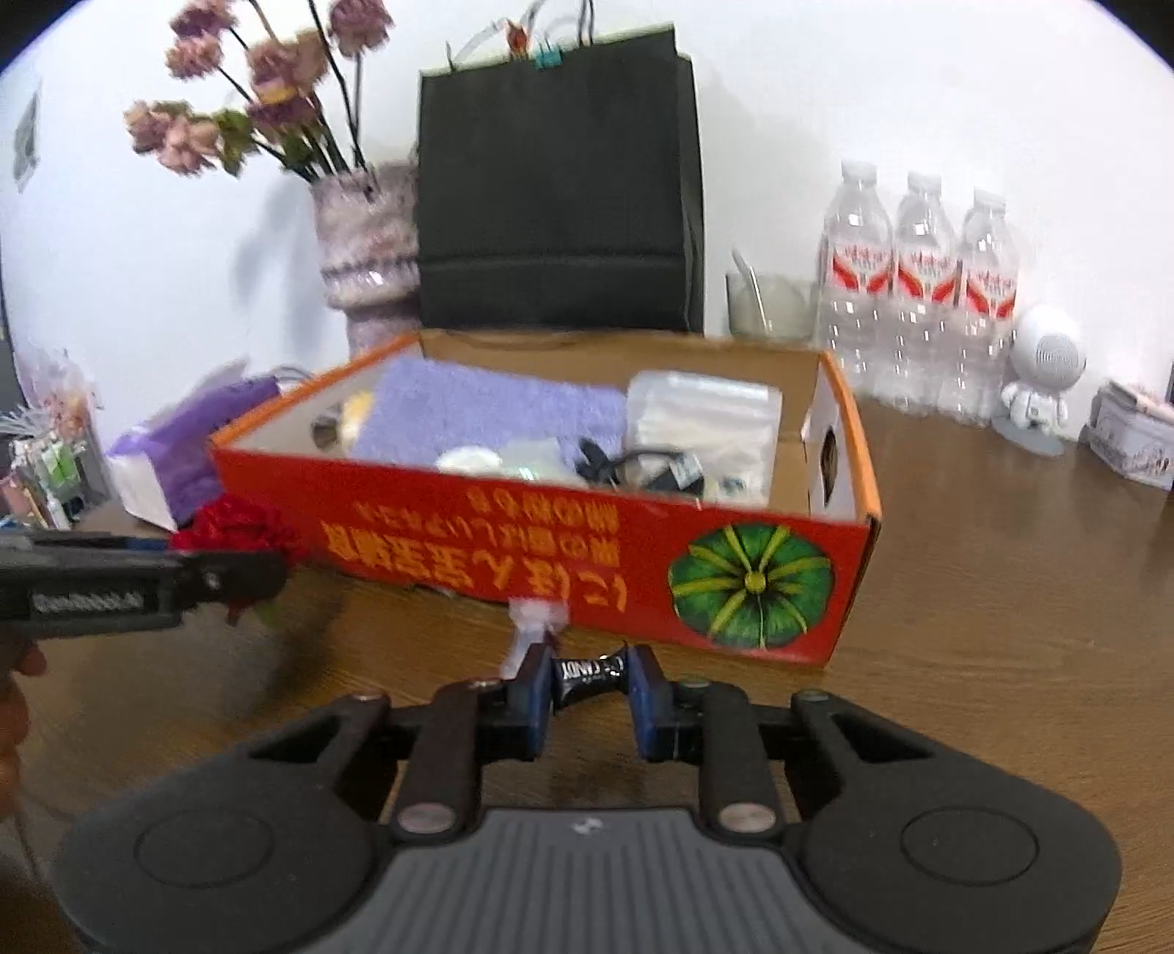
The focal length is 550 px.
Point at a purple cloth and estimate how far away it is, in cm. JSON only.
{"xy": [430, 409], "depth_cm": 28.1}
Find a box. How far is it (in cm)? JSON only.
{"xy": [768, 581], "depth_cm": 18.0}
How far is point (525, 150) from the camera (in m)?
0.373
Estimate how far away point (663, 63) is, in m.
0.289
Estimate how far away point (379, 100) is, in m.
0.460
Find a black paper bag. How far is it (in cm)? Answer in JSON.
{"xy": [560, 203], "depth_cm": 38.7}
